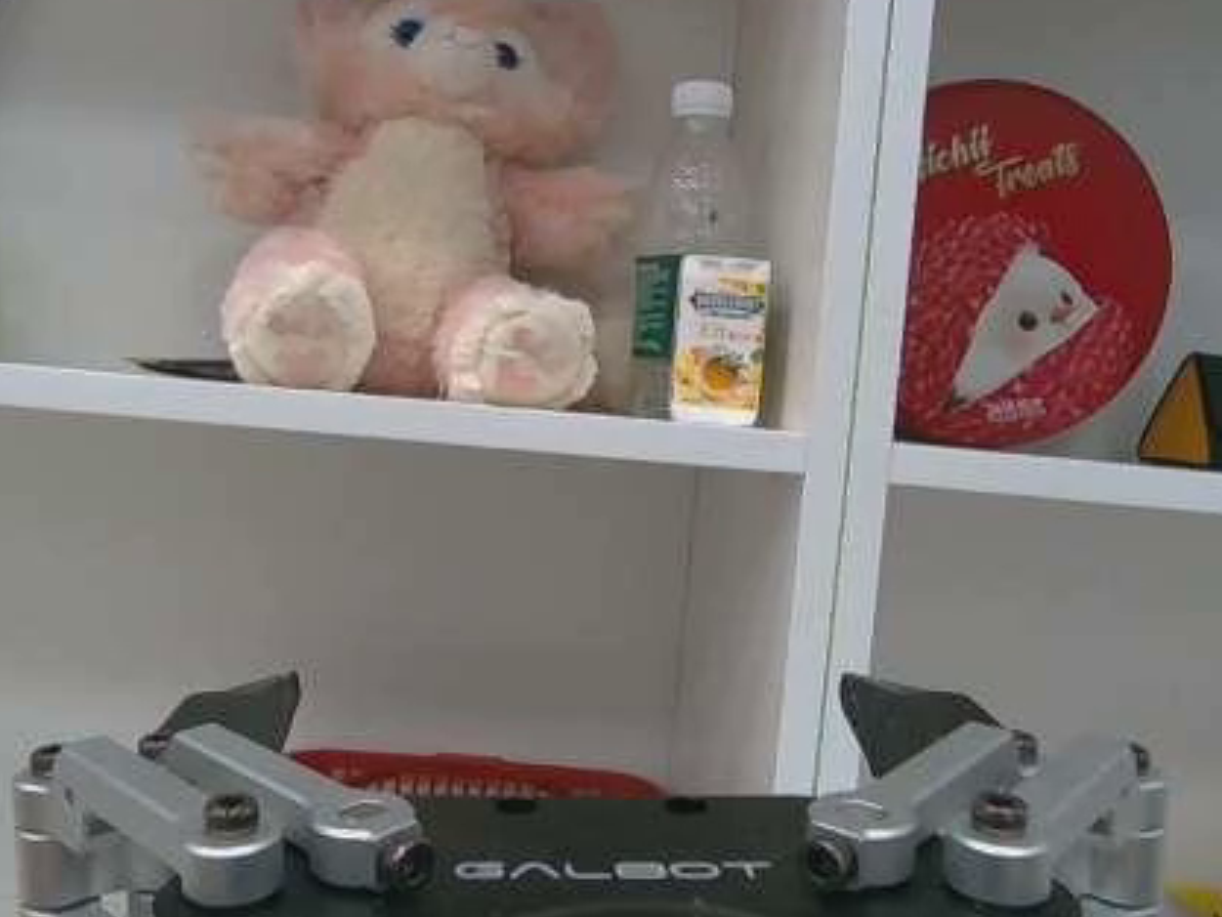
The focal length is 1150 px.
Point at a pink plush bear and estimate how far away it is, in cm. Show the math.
Pixel: (429, 188)
Endpoints: (203, 151), (623, 186)
Apparent span = √((623 − 203)² + (186 − 151)²) = 421 px
True span ≈ 22.6 cm
Depth = focal length × true span ÷ apparent span = 1150 × 22.6 ÷ 421 = 61.7 cm
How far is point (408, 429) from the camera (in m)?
0.49
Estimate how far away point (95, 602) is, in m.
0.72
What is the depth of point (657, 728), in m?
0.74
